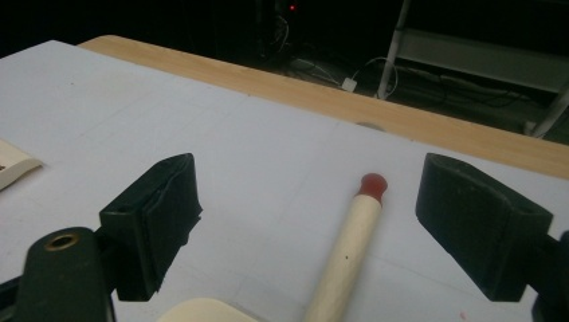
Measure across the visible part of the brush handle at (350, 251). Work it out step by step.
Physical size ≈ 2.1 cm
Endpoints: (334, 244), (364, 257)
Apparent size = √((364 - 334)² + (257 - 244)²) = 33 px
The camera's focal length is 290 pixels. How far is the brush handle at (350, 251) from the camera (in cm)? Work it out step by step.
Depth = focal length × physical size / apparent size = 290 × 2.1 / 33 = 18.5 cm
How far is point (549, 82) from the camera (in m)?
1.298
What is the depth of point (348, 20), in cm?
158.3
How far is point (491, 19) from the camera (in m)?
1.234
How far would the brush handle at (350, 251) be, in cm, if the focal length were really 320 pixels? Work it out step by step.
Depth = focal length × physical size / apparent size = 320 × 2.1 / 33 = 20.4 cm
